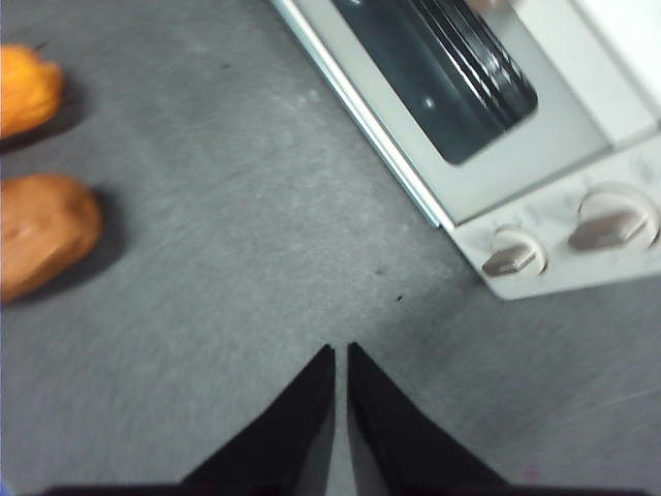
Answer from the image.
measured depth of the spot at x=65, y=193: 26.0 cm
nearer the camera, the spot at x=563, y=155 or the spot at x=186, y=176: the spot at x=563, y=155
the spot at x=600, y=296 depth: 40.0 cm
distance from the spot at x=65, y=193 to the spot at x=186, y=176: 7.8 cm
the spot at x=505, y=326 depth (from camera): 36.7 cm
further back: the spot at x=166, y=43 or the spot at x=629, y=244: the spot at x=166, y=43
